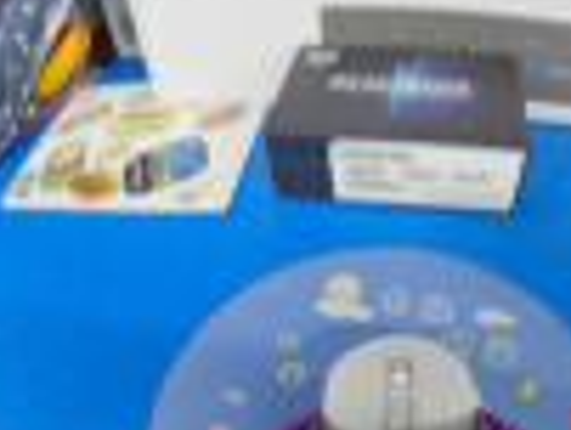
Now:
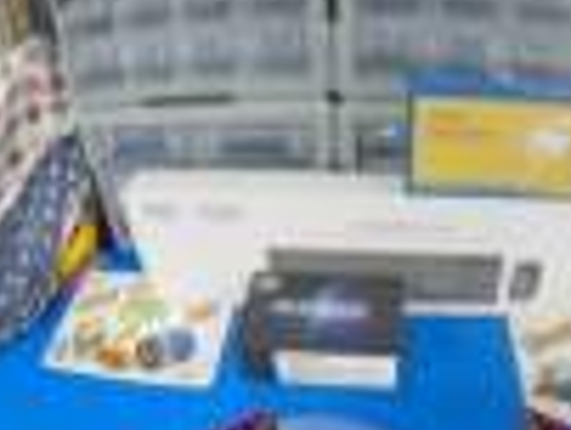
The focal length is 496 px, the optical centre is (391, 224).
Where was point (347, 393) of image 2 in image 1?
[438, 216]
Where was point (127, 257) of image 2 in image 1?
[128, 66]
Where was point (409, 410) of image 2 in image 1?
[535, 242]
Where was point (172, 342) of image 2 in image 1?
[175, 155]
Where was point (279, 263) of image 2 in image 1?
[339, 32]
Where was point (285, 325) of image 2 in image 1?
[348, 105]
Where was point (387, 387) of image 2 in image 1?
[499, 207]
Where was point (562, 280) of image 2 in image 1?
out of view
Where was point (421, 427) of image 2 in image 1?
[552, 269]
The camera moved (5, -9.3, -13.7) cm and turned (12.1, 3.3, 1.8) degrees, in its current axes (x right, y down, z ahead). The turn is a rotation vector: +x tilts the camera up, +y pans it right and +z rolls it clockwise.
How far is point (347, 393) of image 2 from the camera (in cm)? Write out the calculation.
In image 1: (438, 216)
Lens distortion: too large to triangulate
Estimated depth ≈ 41.9 cm
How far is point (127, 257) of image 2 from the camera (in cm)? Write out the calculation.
In image 1: (128, 66)
Lens distortion: too large to triangulate
Estimated depth ≈ 55.0 cm
